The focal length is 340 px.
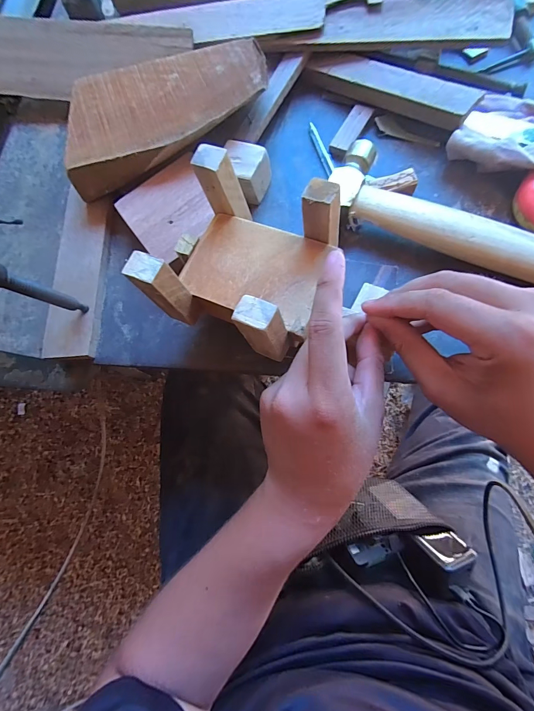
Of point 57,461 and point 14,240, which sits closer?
point 14,240

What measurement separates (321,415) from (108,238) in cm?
28.7

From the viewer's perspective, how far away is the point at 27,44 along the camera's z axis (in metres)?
0.36

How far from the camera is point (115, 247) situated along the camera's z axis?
0.34m

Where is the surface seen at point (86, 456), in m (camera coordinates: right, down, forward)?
(-0.521, 0.291, 0.982)

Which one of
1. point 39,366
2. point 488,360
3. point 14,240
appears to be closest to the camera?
point 488,360

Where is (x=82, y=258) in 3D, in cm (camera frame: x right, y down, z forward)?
(-18.1, -9.6, 33.5)

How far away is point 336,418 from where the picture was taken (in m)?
0.18

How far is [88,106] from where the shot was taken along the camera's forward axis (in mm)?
324

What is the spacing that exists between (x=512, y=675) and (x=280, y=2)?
2.314ft

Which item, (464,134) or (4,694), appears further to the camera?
(4,694)

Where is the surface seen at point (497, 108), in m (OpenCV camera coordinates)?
(0.216, -0.232, 0.320)

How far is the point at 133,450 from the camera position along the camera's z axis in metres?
0.97

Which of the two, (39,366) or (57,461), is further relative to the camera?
(57,461)

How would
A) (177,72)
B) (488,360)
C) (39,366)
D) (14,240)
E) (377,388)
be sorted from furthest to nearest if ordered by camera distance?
(14,240) → (177,72) → (39,366) → (377,388) → (488,360)

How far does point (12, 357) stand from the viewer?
259mm

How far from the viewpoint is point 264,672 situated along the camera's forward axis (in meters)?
0.31

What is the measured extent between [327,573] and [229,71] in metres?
0.49

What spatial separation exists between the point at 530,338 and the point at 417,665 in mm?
315

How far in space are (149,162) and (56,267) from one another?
0.14m

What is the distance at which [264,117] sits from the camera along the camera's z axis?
0.34 meters

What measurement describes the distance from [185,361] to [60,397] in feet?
2.80

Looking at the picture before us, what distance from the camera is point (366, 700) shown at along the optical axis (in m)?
0.26
